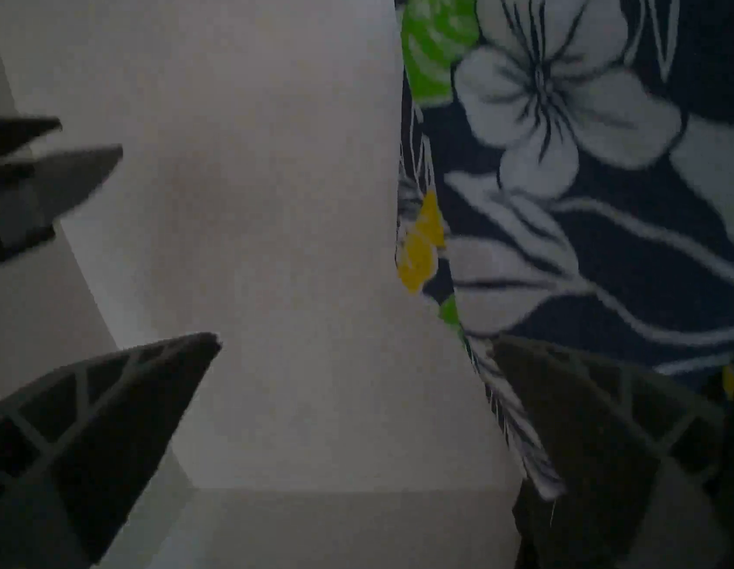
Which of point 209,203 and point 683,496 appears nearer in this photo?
point 683,496

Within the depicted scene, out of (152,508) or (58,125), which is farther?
(152,508)

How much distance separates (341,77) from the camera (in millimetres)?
380

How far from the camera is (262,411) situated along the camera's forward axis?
0.618m

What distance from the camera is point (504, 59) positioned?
198mm

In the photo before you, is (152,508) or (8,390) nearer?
(8,390)

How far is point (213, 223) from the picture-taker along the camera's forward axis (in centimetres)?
48.4

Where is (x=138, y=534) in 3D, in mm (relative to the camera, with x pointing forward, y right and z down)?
(596, -334, 377)

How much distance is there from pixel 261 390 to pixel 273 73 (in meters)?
0.415

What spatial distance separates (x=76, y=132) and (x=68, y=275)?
0.633 ft

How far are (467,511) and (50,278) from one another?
640mm

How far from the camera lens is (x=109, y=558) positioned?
0.534m

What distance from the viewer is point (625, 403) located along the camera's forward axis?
3.00 inches

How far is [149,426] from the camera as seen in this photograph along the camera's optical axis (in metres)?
0.083

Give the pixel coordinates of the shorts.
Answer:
(654, 96)

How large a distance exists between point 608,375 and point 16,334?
0.589 metres

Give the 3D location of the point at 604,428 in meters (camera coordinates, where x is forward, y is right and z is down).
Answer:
(0.073, 0.042, 0.026)

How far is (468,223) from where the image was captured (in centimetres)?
24.5
